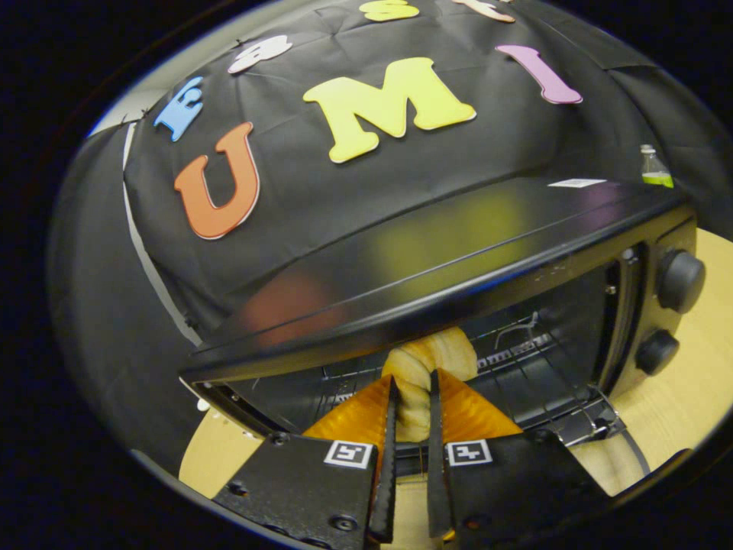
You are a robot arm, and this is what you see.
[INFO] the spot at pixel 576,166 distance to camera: 0.350 metres
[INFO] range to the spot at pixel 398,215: 0.465 metres
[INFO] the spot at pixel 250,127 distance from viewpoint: 0.465 metres
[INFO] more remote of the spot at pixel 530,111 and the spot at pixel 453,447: the spot at pixel 530,111
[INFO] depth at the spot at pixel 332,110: 0.428 metres
